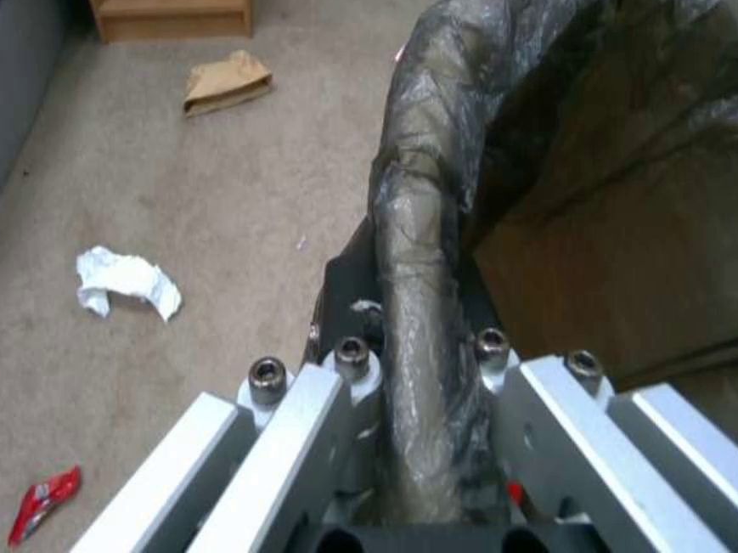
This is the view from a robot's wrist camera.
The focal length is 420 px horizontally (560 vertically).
the brown paper @ (222,84) z-depth (inches) ... 35.6
true length of the brown paper @ (222,84) (inches) ... 7.0
Euclidean distance the brown paper @ (222,84) to the white tissue @ (106,271) (inches) ... 16.4
